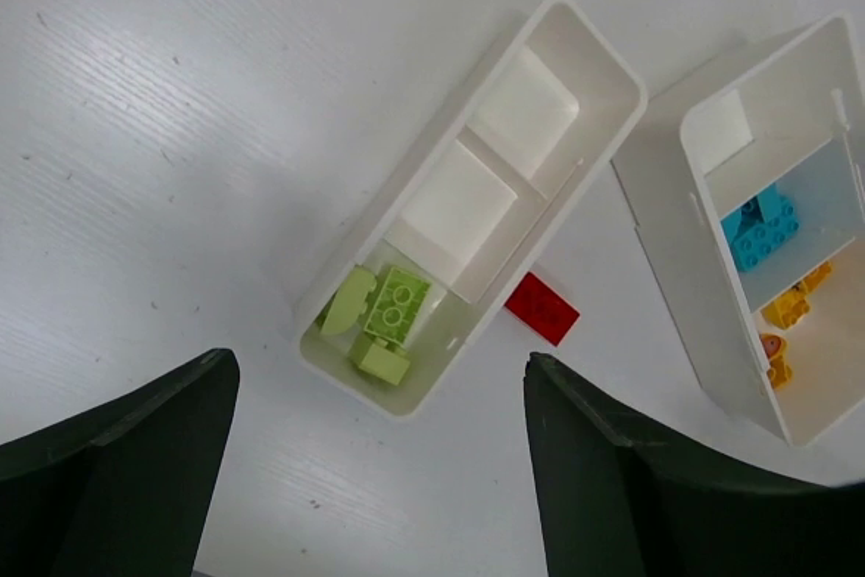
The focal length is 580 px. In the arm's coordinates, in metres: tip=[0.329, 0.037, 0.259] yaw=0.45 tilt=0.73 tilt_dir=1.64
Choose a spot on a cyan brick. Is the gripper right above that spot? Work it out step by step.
Cyan brick: at (761, 228)
Going straight down, the gripper lands at: (269, 248)
Error right in the picture ≈ 0.386 m
Error up in the picture ≈ 0.007 m
Picture right, in the arm's axes = (cos(yaw), sin(yaw)) = (cos(0.45), sin(0.45)) = (0.900, 0.435)
Picture up, in the arm's axes = (-sin(yaw), cos(yaw)) = (-0.435, 0.900)
Move = error right × picture right + error up × picture up = 0.386 × (0.900, 0.435) + 0.007 × (-0.435, 0.900) = (0.344, 0.174) m
Target = tip + move = (0.329, 0.037) + (0.344, 0.174) = (0.673, 0.211) m
Length of the move = √(0.344² + 0.174²) = 0.386 m
Lined up (within 0.02 m)? 0.386 ≥ 0.02, so no
